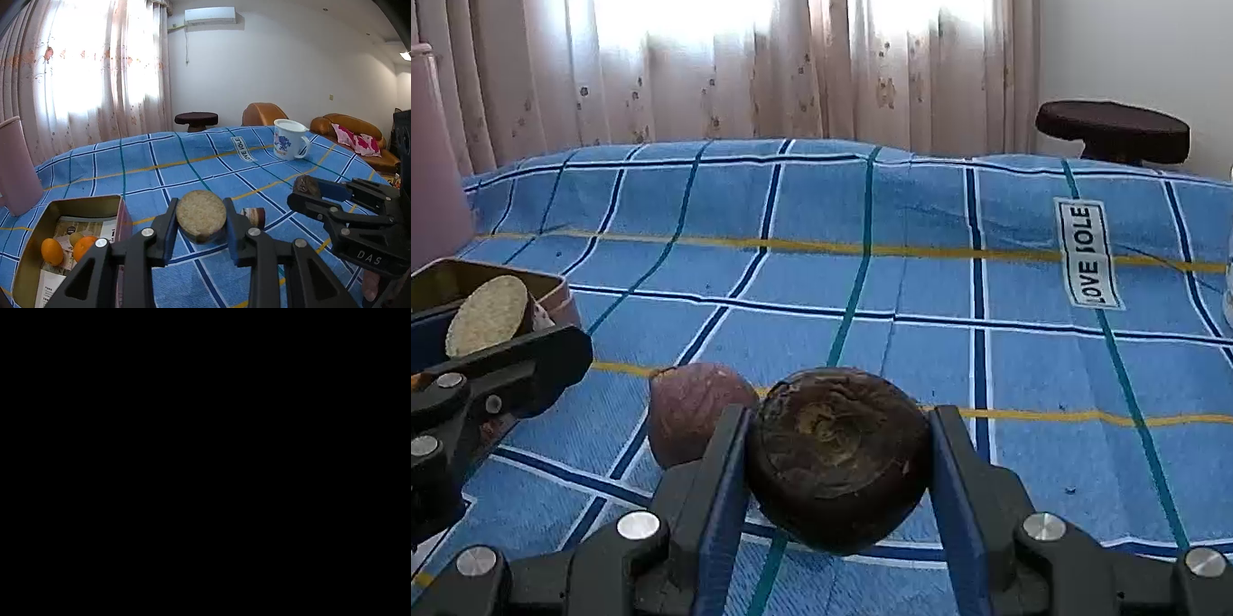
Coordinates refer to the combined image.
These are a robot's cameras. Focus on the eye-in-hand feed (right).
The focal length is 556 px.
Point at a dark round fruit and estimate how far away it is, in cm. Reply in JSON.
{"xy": [839, 460], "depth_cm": 10.2}
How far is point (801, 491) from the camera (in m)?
0.100
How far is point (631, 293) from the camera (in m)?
0.361
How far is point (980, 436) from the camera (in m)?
0.224
